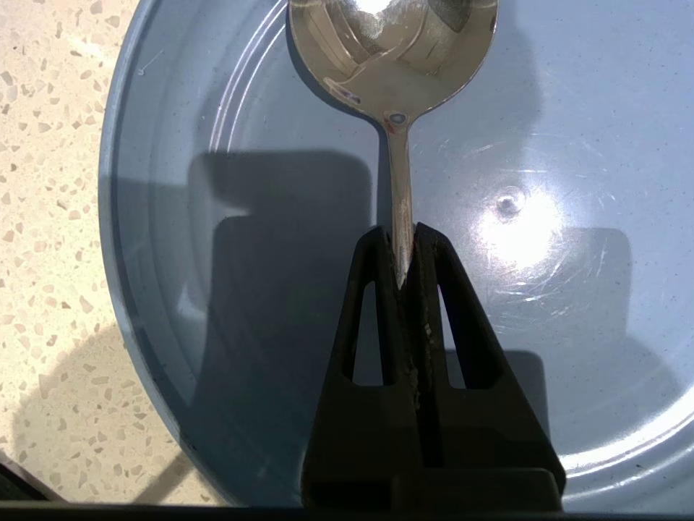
> What's the depth of the surface at (666, 357) in this frame? Round it.
Somewhere near 0.13 metres.
> Estimate depth: the surface at (532, 276). Round it.
Close to 0.13 metres.
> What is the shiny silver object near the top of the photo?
It is a metal spoon.
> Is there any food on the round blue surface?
No, there isn't.
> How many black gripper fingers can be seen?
There are two black gripper fingers.
> Report the depth value at the round light-blue plate at (615, 362). Round it.
I'd say 0.13 metres.
> From this vantage point, how far off is the surface at (618, 456)? Round it.
Roughly 0.13 metres from the viewpoint.
